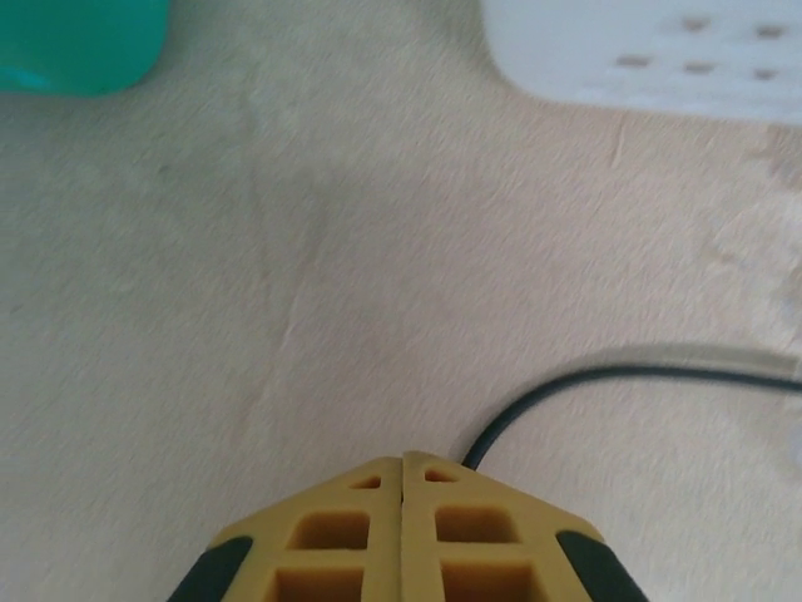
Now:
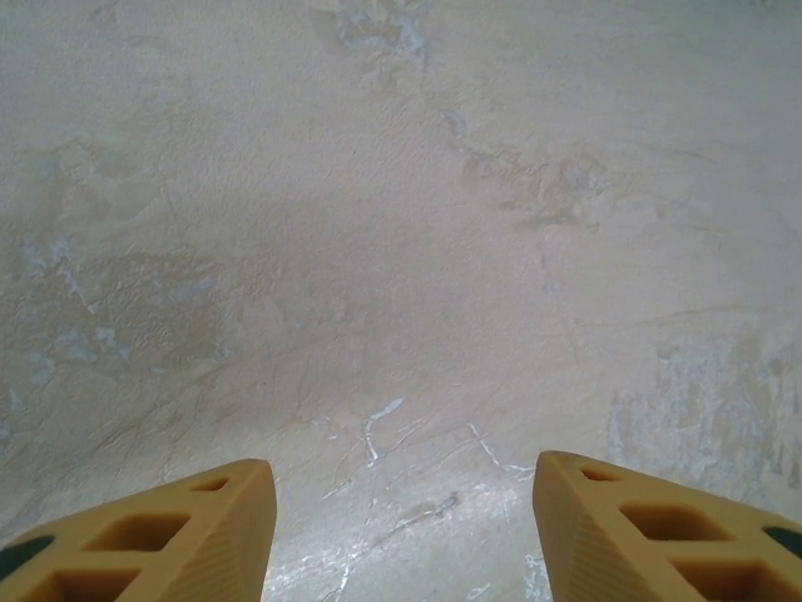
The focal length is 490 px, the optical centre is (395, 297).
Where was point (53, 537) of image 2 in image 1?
on the gripper
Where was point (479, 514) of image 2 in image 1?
out of view
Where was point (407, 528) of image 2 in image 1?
out of view
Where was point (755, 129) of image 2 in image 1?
out of view
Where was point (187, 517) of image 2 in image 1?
on the gripper
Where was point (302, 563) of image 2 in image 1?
out of view
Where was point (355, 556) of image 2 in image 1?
out of view
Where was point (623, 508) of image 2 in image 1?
on the gripper
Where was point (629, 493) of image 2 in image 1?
on the gripper
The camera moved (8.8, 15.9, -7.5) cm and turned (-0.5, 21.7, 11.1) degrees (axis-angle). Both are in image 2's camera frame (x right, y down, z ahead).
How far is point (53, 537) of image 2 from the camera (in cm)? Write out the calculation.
In image 1: it moves with the camera, so can't triangulate
Depth by eye: about 6.5 cm
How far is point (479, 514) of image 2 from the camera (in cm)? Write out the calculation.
In image 1: out of view, so can't triangulate
Depth by eye: about 20.5 cm
